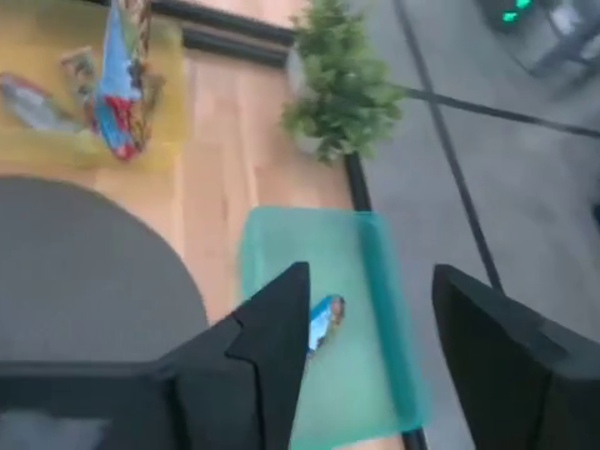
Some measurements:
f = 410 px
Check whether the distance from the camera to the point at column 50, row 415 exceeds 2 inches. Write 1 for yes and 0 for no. 0
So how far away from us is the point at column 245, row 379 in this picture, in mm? Maybe 60 millimetres.
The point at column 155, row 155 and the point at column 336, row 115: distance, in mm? I'd say 225 millimetres.
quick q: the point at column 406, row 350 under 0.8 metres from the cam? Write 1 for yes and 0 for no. 1
